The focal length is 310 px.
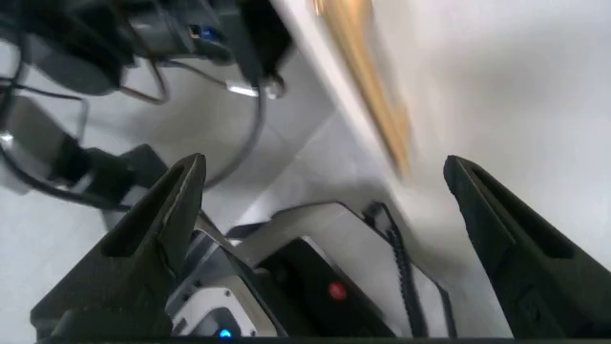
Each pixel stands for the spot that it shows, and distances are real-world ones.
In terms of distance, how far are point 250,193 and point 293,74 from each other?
372 mm

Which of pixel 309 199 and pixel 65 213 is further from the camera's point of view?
pixel 309 199

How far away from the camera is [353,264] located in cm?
60.9

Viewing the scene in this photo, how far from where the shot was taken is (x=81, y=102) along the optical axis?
0.574 m

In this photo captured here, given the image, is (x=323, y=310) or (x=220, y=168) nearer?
(x=323, y=310)

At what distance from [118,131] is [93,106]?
0.063m

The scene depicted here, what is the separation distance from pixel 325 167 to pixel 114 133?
0.551 m

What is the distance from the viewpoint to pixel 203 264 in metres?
0.415

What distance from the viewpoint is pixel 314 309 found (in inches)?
23.29

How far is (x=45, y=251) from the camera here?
2.218 ft

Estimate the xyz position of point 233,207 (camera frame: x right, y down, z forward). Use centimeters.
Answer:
(-21.5, 11.1, 93.0)

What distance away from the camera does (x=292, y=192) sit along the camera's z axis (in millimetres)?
986

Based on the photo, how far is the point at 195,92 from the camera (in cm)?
65.5

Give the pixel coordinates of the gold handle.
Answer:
[368,86]

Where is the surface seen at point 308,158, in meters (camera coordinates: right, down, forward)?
(0.008, -0.038, 0.970)

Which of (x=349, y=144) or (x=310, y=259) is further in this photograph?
(x=349, y=144)

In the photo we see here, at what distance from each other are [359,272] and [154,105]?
1.714 ft

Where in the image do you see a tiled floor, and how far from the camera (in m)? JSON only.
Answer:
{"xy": [315, 163], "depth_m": 0.970}

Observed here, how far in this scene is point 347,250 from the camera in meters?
0.624
